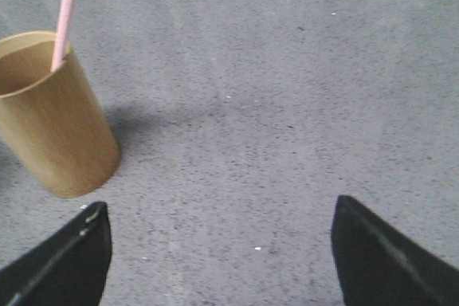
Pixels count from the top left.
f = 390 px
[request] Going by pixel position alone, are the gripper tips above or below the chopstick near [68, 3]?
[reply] In the shot, the gripper tips are below the chopstick near [68, 3].
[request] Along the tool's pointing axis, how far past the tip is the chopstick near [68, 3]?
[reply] 0.170 m along the approach axis.
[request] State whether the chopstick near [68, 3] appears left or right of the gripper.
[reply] Left, that's it.
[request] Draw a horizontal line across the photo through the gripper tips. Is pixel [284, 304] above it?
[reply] No.
